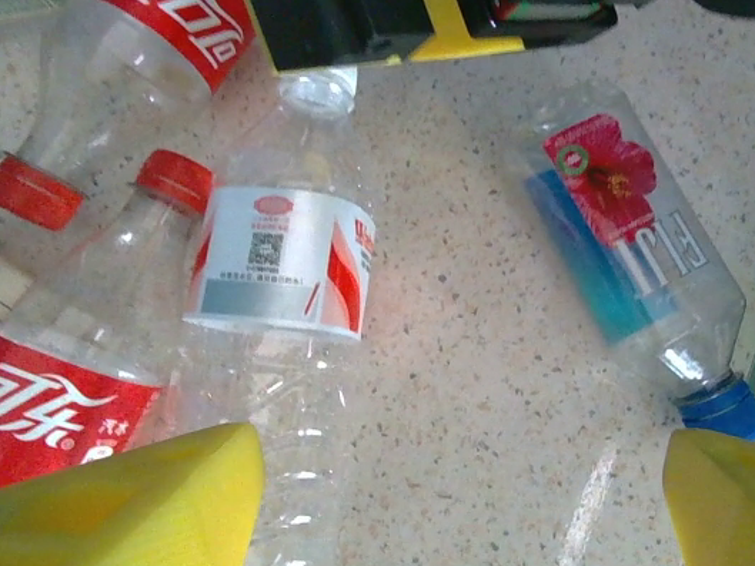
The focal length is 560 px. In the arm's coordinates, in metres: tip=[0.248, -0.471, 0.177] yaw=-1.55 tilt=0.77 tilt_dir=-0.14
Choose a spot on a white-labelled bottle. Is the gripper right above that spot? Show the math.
White-labelled bottle: pixel (281, 264)
Where the gripper would land: (407, 432)
Error right in the picture ≈ -0.048 m
Error up in the picture ≈ 0.056 m
Picture right, in the arm's axes = (cos(yaw), sin(yaw)) = (cos(-1.55), sin(-1.55)) = (0.021, -1.000)
Picture up, in the arm's axes = (-sin(yaw), cos(yaw)) = (1.000, 0.021)
Move = error right × picture right + error up × picture up = -0.048 × (0.021, -1.000) + 0.056 × (1.000, 0.021) = (0.055, 0.049) m
Goal = tip + move = (0.248, -0.471) + (0.055, 0.049) = (0.303, -0.422) m
Length of the move = √(0.055² + 0.049²) = 0.074 m
Lined up (within 0.02 m)? 0.074 ≥ 0.02, so no
